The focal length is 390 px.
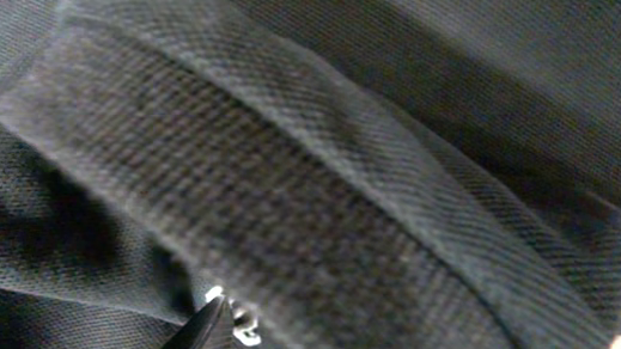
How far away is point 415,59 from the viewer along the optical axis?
8.5cm

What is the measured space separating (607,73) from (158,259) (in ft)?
0.35

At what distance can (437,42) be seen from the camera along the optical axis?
8.4cm

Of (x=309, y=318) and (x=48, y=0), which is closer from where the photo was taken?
(x=309, y=318)

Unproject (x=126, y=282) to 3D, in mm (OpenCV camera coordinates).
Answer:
(-38, 23, 80)

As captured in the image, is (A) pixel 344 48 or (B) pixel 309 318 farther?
(A) pixel 344 48

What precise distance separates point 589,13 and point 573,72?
1.2cm

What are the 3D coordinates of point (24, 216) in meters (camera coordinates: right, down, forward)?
(-0.051, 0.008, 0.068)

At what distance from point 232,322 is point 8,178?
0.186ft

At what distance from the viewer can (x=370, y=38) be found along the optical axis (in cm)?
8.4

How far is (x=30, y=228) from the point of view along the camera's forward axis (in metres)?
0.07

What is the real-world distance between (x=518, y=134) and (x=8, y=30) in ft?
0.38

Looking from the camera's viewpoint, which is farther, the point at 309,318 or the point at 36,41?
the point at 36,41

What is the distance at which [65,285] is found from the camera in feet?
0.23

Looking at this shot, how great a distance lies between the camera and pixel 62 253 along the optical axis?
2.82 inches

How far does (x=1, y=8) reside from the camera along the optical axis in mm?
83

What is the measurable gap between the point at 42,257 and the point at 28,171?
1.6 centimetres

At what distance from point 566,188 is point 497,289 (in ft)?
0.16

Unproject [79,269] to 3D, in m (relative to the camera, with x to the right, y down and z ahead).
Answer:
(-0.044, 0.018, 0.073)

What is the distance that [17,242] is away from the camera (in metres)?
0.07

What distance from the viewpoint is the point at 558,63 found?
8.5 cm
